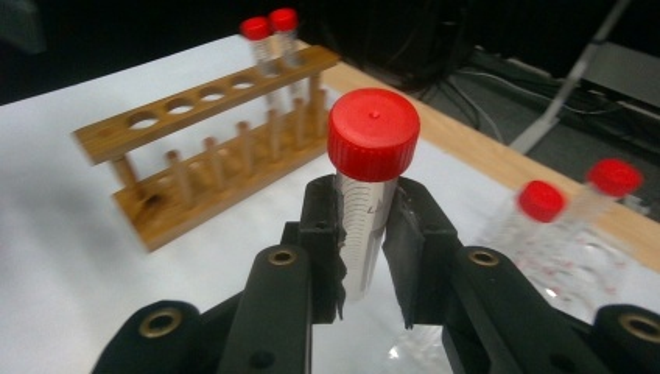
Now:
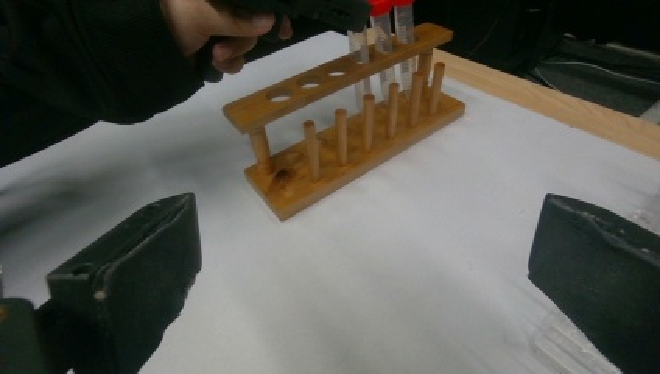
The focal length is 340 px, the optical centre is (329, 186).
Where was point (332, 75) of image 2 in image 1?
[206, 99]
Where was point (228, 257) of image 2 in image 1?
[81, 296]
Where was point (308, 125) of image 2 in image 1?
[172, 156]
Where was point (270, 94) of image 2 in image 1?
[133, 118]
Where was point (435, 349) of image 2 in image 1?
out of view
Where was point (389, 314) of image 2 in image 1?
hidden
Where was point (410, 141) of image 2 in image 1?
[295, 164]
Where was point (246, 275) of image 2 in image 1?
[100, 315]
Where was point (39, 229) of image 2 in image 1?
out of view
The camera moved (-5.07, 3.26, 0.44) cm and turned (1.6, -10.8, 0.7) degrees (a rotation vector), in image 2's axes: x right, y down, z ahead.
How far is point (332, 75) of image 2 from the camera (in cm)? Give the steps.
In image 1: (206, 99)
Lens distortion: small
Without the rotation = (206, 99) rotated by (-1.6, 10.8, -0.7) degrees = (274, 114)
Shift in x = 274 − 332 = -58 px
Pixels from centre = 274 − 329 = -55 px
Depth = (focal length × move right − pixels from centre × move ahead) ÷ shift = (340 × (-5.07) − (-55) × 0.44) ÷ (-58) = (-1723.8 − (-24.2)) ÷ (-58) = -1699.6 ÷ (-58) = 29.3 cm
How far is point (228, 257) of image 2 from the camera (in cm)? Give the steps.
In image 1: (81, 296)
Lens distortion: small
Without the rotation = (81, 296) rotated by (-1.6, 10.8, -0.7) degrees = (168, 297)
Shift in x = 168 − 228 = -60 px
Pixels from centre = 168 − 329 = -161 px
Depth = (focal length × move right − pixels from centre × move ahead) ÷ shift = (340 × (-5.07) − (-161) × 0.44) ÷ (-60) = (-1723.8 − (-70.84)) ÷ (-60) = -1652.96 ÷ (-60) = 27.5 cm
